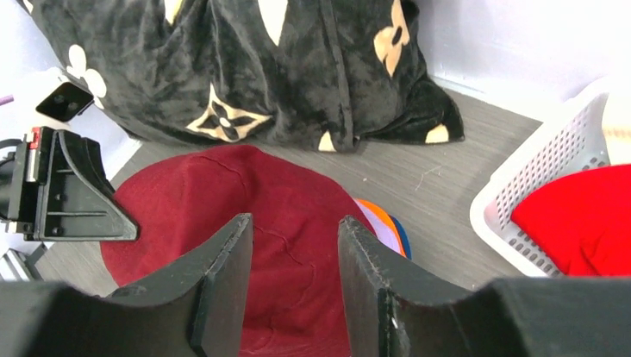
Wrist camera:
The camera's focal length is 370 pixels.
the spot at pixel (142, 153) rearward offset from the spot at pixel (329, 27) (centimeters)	35
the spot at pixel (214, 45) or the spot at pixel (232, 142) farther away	spot at pixel (232, 142)
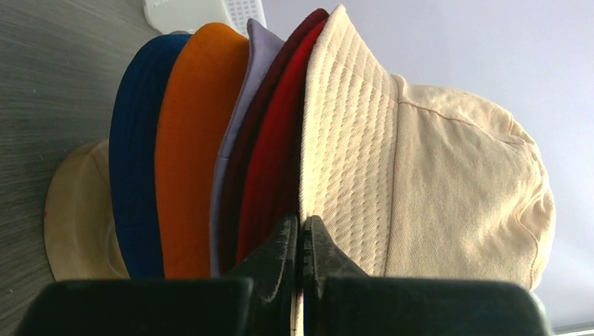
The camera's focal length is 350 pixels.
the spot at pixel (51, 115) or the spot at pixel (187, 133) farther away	spot at pixel (51, 115)
